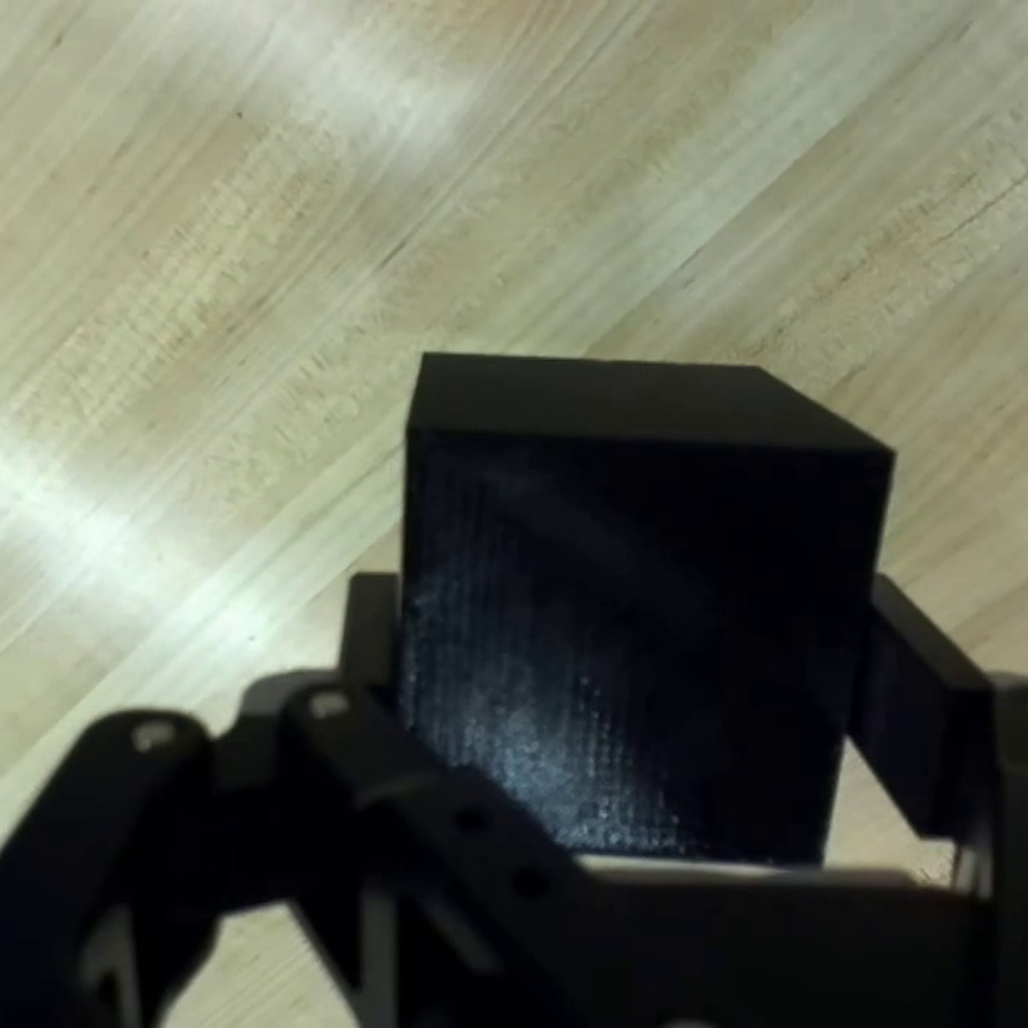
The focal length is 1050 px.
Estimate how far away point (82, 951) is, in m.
0.082
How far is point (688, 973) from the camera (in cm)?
7.4
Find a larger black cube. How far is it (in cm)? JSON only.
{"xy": [647, 497], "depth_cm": 14.2}
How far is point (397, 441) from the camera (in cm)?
30.4
